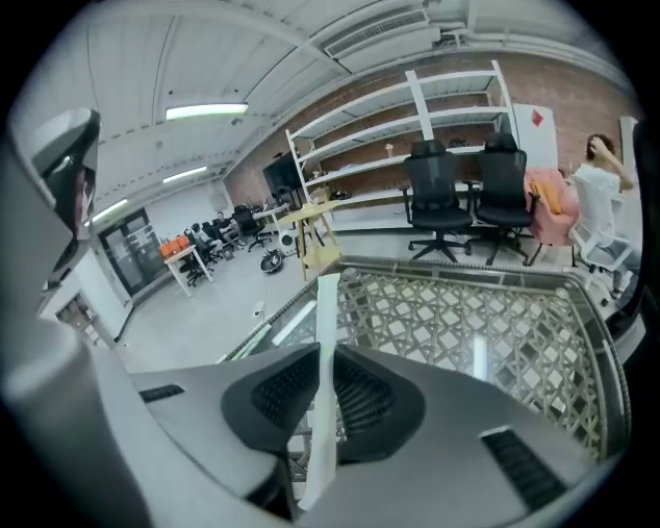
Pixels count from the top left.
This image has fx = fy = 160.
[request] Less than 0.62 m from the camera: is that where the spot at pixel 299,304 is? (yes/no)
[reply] yes
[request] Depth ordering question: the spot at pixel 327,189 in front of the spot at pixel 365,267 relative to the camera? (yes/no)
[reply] no
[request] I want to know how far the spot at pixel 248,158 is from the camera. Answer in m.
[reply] The camera is separated from the spot at pixel 248,158 by 3.52 m.
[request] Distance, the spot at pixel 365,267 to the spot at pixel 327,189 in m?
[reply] The distance of the spot at pixel 365,267 from the spot at pixel 327,189 is about 2.19 m.
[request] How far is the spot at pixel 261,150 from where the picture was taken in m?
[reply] From the lens, the spot at pixel 261,150 is about 3.15 m away.
